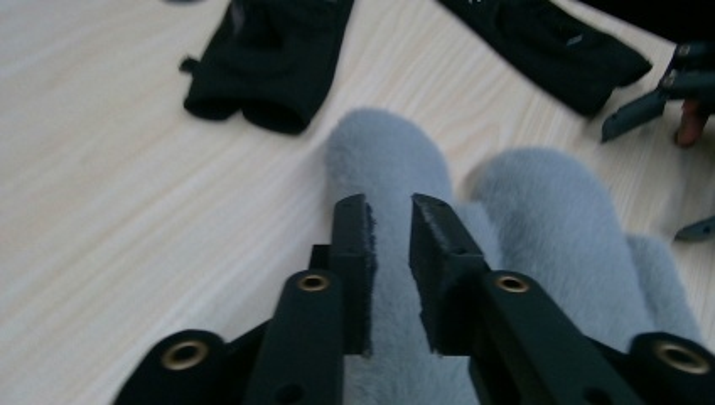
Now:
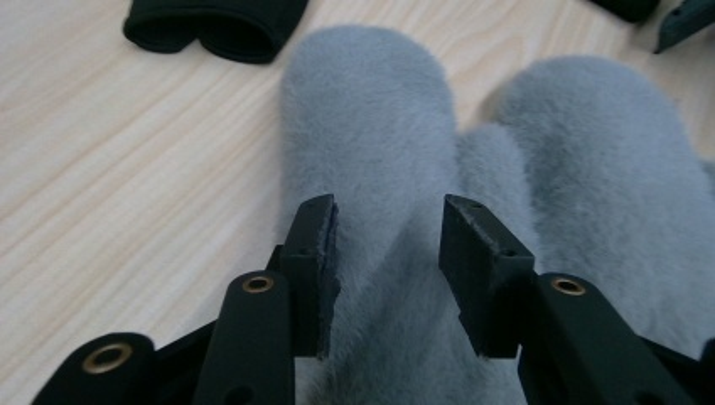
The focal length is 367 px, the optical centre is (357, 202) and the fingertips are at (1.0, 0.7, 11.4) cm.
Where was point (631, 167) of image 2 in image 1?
[572, 240]
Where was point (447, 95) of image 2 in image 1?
[440, 166]
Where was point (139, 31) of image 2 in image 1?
[196, 105]
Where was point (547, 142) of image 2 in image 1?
[513, 217]
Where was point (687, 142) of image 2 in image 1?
[616, 221]
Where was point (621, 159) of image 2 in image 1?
[565, 233]
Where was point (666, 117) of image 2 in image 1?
[601, 201]
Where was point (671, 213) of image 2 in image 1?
[599, 275]
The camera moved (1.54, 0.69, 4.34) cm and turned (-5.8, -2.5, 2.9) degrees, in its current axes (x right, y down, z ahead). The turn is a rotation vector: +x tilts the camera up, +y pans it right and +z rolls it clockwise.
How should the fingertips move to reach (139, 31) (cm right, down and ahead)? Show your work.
Same point in image 1: (196, 105)
Lens distortion: small
Without the rotation = (196, 105) rotated by (5.8, 2.5, -2.9) degrees = (204, 74)
Parallax in x = 204 - 139 = 65 px
Pixels from centre = 204 - 357 = -153 px
Depth = (focal length * move right - pixels from centre * move ahead) / parallax = (367 * 1.54 - (-153) * 4.34) / 65 = (565.18 - (-664.02)) / 65 = 1229.2 / 65 = 18.9 cm
Right of the camera ~ -11.4 cm
Down from the camera ~ -8.9 cm
From the fingertips = (right, down, depth) - fingertips = (-11.4, -8.9, 18.9) - (1.0, 0.7, 11.4) = (-12.4, -9.6, 7.5) cm
Between the fingers? no
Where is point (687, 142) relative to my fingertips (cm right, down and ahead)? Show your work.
Same point in image 1: (616, 221)
Lens distortion: small
Without the rotation = (616, 221) rotated by (5.8, 2.5, -2.9) degrees = (641, 170)
Parallax in x = 641 - 687 = -46 px
Pixels from centre = 641 - 357 = 284 px
Depth = (focal length * move right - pixels from centre * move ahead) / parallax = (367 * 1.54 - 284 * 4.34) / (-46) = (565.18 - 1232.56) / (-46) = -667.38 / (-46) = 14.5 cm
Right of the camera ~ 13.2 cm
Down from the camera ~ -2.4 cm
From the fingertips = (right, down, depth) - fingertips = (13.2, -2.4, 14.5) - (1.0, 0.7, 11.4) = (12.2, -3.1, 3.1) cm
Between the fingers? no
